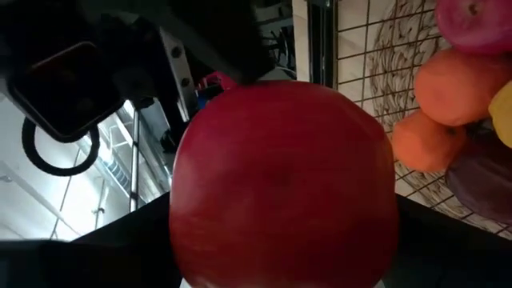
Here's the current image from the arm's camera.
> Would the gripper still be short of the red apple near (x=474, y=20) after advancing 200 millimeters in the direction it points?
no
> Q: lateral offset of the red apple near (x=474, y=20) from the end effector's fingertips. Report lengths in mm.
144 millimeters right
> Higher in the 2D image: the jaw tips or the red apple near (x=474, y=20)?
the red apple near (x=474, y=20)
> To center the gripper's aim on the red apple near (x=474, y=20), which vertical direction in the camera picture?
up
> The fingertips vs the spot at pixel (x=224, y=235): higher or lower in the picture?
higher
